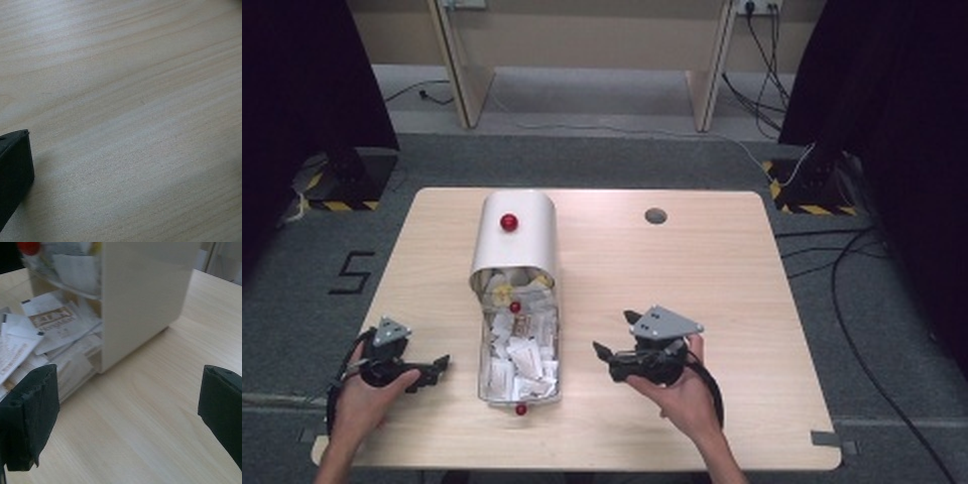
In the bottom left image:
distance from camera to the point at x=179, y=395 = 244 mm.
nearer the camera, the point at x=46, y=412 or the point at x=73, y=437 = The point at x=46, y=412.
the point at x=167, y=271 depth value = 225 mm.
measured depth of the point at x=58, y=341 = 211 mm.
nearer of the point at x=148, y=287 and the point at x=232, y=355 = The point at x=148, y=287.
